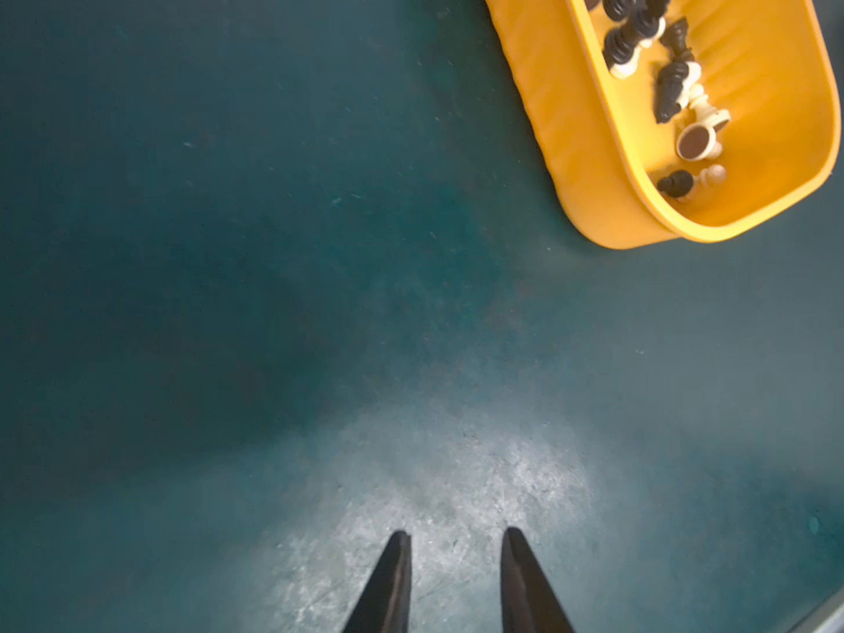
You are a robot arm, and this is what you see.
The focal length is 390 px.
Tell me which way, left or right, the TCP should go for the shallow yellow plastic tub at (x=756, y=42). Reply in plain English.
Looks like right.
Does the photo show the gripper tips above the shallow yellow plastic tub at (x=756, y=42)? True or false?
False.
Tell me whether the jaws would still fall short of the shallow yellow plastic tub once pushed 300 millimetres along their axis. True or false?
false
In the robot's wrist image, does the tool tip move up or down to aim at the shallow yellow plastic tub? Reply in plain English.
I'd say up.
